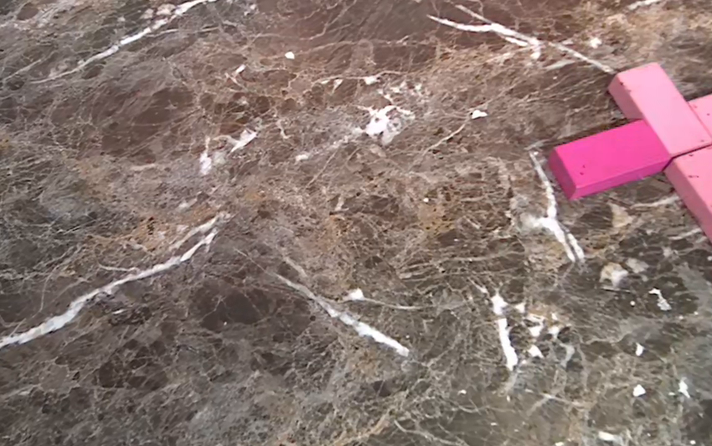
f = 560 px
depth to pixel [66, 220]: 0.341 m.
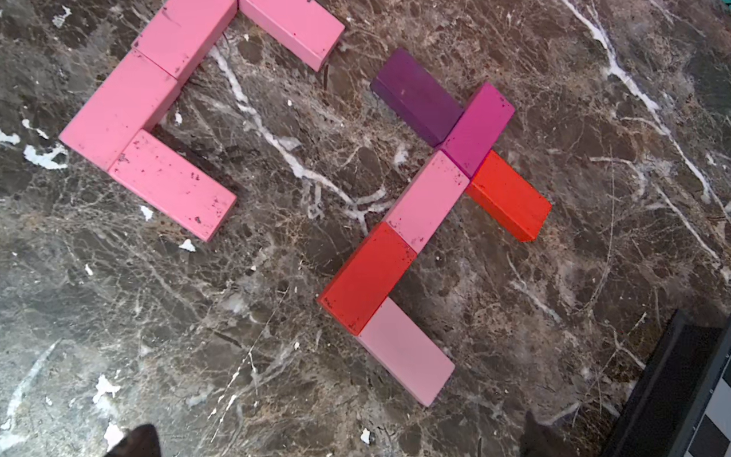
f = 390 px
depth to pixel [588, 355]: 0.298 m.
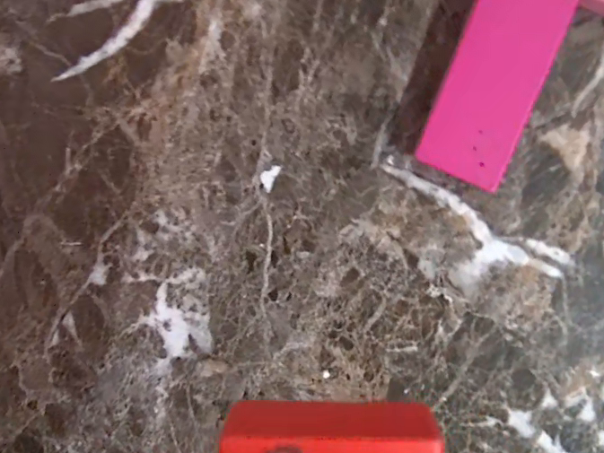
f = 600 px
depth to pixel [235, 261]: 0.223 m.
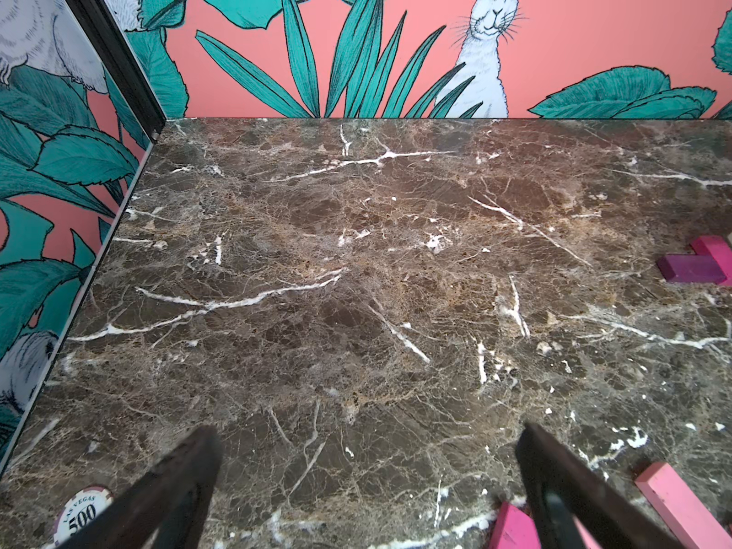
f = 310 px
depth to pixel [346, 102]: 0.521 m.
